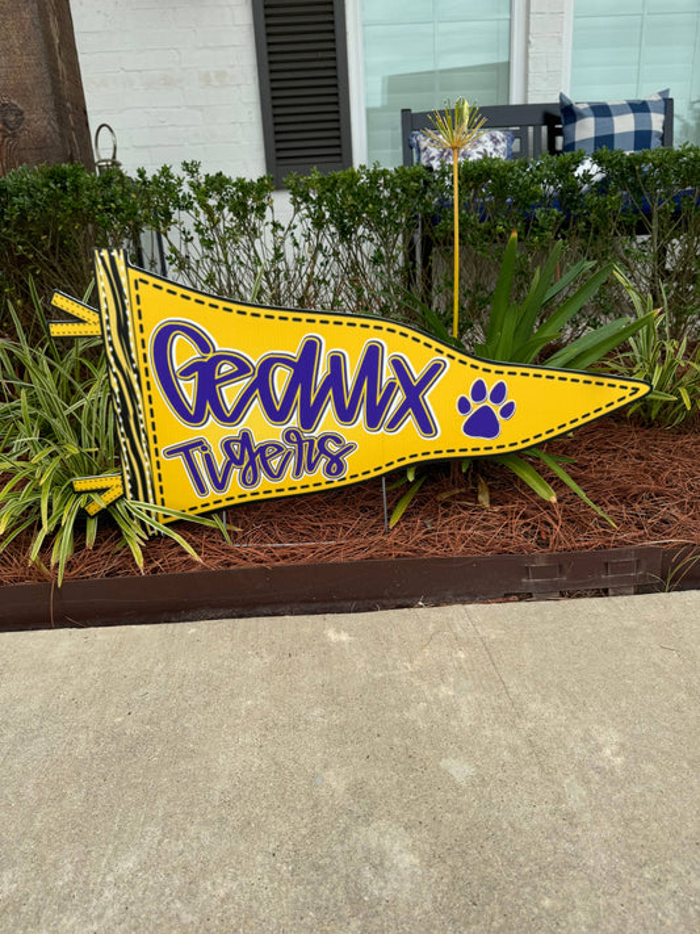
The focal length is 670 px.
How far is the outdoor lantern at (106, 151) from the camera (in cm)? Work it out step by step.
Opposite edges: (102, 123), (109, 170)
Real size ≈ 24.2 cm
Apparent size = sqrt((109 - 102)^2 + (170 - 123)^2) = 48 px
Distance from the camera = focal length * real size / apparent size = 670 * 24.2 / 48 = 337.8 cm
